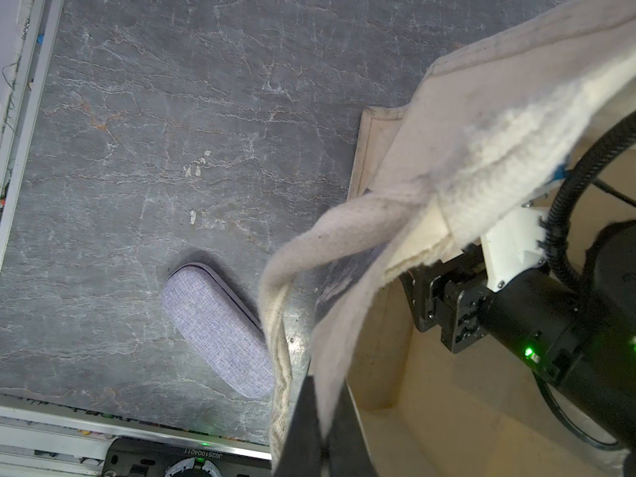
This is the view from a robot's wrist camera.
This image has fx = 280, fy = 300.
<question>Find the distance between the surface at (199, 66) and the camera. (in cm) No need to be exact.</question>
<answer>About 29 cm.</answer>
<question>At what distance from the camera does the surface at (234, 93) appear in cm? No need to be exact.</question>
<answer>Close to 30 cm.</answer>
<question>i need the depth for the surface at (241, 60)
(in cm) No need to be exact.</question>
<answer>Somewhere near 30 cm.</answer>
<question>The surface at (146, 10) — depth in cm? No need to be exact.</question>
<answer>Roughly 28 cm from the viewpoint.</answer>
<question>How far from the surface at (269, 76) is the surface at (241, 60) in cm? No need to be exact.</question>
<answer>3 cm or so.</answer>
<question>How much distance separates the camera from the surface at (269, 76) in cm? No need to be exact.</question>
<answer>It's 31 cm away.</answer>
